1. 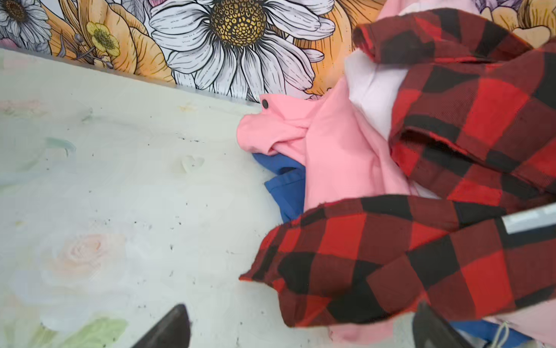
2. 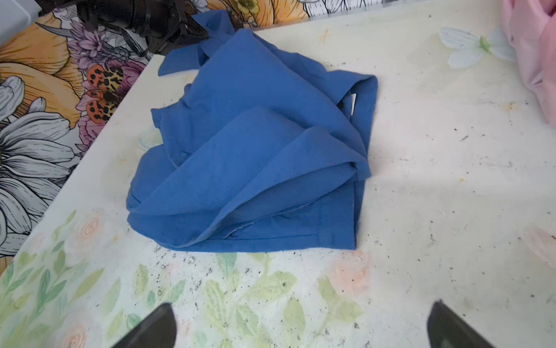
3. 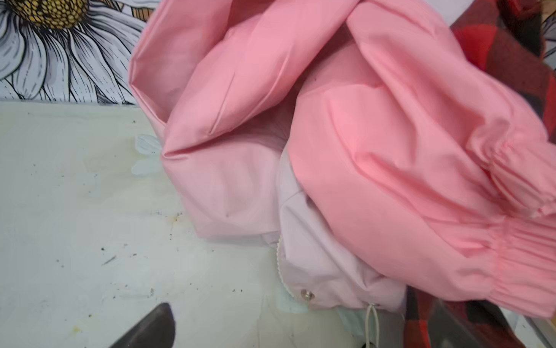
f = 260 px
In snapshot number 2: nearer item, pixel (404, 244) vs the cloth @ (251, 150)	pixel (404, 244)
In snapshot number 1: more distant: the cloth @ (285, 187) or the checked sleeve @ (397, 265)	the cloth
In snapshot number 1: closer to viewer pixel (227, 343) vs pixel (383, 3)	pixel (227, 343)
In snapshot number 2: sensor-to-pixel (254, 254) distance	32.5 centimeters
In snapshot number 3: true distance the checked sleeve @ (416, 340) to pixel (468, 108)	13.0 centimeters
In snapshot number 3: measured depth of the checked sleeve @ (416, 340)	15.0 centimeters
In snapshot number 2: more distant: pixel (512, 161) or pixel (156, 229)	pixel (156, 229)
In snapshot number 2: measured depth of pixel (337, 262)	27.6 centimeters
